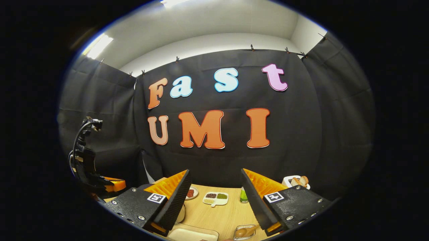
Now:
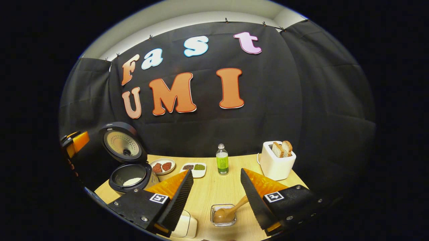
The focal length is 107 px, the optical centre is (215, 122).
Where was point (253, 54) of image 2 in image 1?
[280, 91]
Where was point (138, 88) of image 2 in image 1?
[166, 117]
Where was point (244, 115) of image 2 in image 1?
[269, 154]
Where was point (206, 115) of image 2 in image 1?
[233, 152]
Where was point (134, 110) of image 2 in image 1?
[160, 137]
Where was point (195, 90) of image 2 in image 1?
[225, 128]
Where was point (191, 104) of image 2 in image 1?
[220, 142]
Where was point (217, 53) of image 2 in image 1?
[247, 90]
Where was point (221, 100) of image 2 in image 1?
[248, 140]
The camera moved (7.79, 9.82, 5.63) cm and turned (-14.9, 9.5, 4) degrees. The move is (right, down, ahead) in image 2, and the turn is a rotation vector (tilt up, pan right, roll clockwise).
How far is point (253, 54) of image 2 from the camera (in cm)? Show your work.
Same point in image 1: (280, 91)
Lens distortion: too large to triangulate
Depth ≈ 58.9 cm
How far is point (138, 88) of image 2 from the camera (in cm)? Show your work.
Same point in image 1: (166, 117)
Lens distortion: too large to triangulate
Depth ≈ 68.3 cm
